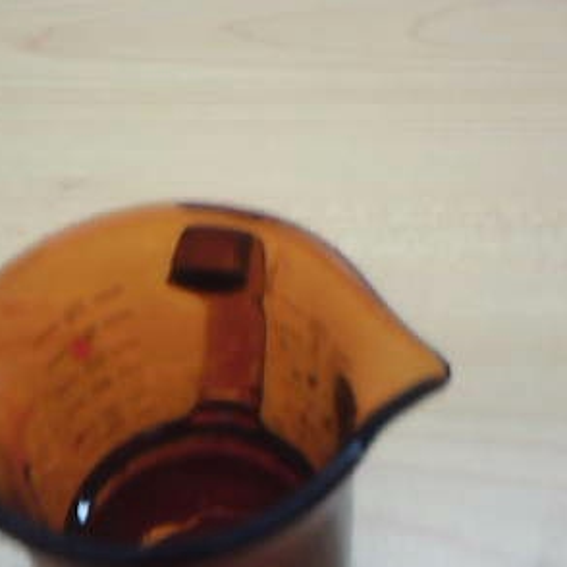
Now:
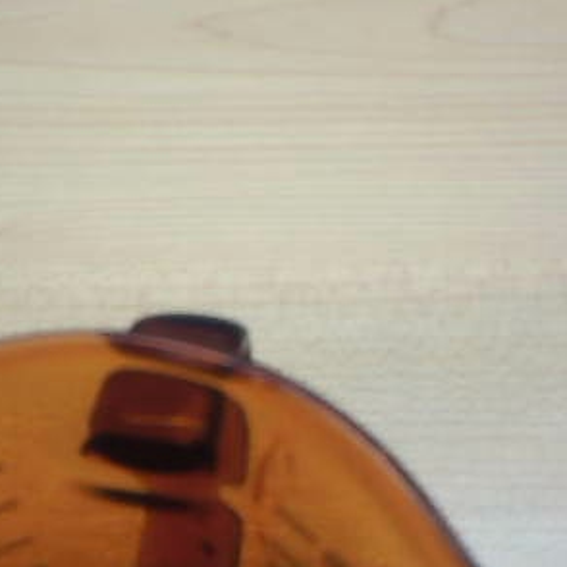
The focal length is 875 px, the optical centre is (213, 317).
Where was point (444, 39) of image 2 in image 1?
[422, 41]
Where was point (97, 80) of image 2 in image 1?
[148, 70]
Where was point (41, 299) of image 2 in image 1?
hidden
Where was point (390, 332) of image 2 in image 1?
[371, 251]
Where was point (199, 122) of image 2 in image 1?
[230, 103]
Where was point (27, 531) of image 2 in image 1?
[140, 325]
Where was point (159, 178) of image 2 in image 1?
[199, 144]
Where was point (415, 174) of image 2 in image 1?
[395, 142]
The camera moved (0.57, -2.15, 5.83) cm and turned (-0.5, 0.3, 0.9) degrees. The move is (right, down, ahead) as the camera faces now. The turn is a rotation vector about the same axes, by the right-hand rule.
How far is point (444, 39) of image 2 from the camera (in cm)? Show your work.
Same point in image 1: (422, 41)
Lens distortion: small
Corrected for the turn = (422, 41) rotated by (0.5, -0.3, -0.9) degrees = (413, 30)
Shift in x = 413 − 444 = -31 px
Pixels from centre = 413 − 213 = 200 px
Depth = (focal length × move right − pixels from centre × move ahead) / shift = (875 × 0.57 − 200 × 5.83) / (-31) = (498.75 − 1166) / (-31) = -667.25 / (-31) = 21.5 cm
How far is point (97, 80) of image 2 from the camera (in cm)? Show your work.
Same point in image 1: (148, 70)
Lens distortion: small
Corrected for the turn = (148, 70) rotated by (0.5, -0.3, -0.9) degrees = (139, 63)
Shift in x = 139 − 97 = 42 px
Pixels from centre = 139 − 213 = -74 px
Depth = (focal length × move right − pixels from centre × move ahead) / shift = (875 × 0.57 − (-74) × 5.83) / 42 = (498.75 − (-431.42)) / 42 = 930.17 / 42 = 22.1 cm
